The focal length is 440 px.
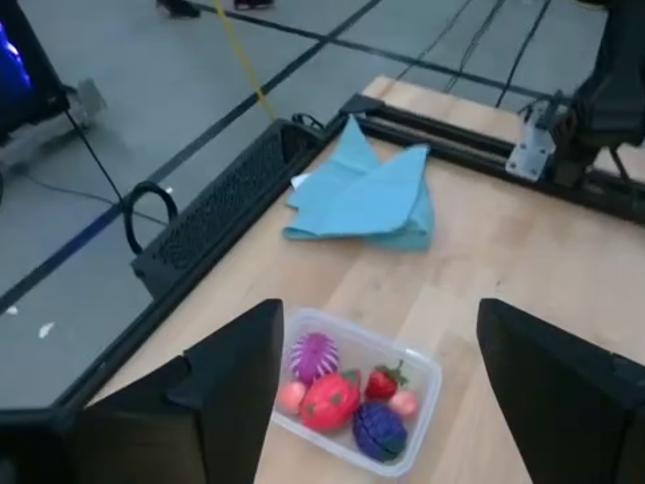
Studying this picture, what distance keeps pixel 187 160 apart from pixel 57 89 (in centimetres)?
74.3

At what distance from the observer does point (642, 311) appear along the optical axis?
1.651 feet

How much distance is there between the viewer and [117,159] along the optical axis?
2.145m

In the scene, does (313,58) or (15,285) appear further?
(313,58)

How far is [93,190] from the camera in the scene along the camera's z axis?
203.4cm

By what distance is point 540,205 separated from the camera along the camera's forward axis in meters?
0.625

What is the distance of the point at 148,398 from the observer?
6.1 centimetres

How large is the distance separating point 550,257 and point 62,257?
1822 mm

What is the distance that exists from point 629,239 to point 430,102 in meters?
0.404

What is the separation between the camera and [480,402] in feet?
1.474

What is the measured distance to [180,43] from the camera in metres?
2.848

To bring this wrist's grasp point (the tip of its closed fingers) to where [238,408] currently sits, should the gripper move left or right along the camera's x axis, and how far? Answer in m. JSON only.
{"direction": "left", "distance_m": 0.030}

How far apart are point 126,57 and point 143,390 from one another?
10.421 ft

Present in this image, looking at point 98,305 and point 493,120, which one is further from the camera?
point 98,305

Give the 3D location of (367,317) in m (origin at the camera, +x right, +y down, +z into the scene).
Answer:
(0.055, 0.092, 0.523)

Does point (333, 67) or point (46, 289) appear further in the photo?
point (333, 67)

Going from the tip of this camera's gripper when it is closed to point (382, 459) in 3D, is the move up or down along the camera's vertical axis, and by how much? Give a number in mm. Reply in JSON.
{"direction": "down", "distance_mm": 178}

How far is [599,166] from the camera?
0.665 meters

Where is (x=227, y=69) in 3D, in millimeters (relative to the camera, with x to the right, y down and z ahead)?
(-559, -1026, 2614)

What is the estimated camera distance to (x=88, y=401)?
0.478m

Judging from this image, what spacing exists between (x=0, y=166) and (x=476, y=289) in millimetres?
2326

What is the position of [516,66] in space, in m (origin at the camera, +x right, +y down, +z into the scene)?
(1.133, -1.023, 2.471)

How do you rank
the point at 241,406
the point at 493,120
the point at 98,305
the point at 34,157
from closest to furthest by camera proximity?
1. the point at 241,406
2. the point at 493,120
3. the point at 98,305
4. the point at 34,157

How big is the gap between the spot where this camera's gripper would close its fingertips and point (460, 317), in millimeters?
439

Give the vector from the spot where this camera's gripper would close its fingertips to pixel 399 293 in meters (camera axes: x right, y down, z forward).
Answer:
(0.082, 0.045, 0.434)

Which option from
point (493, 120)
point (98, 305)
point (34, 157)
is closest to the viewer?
point (493, 120)

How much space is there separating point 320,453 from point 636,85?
0.557 meters
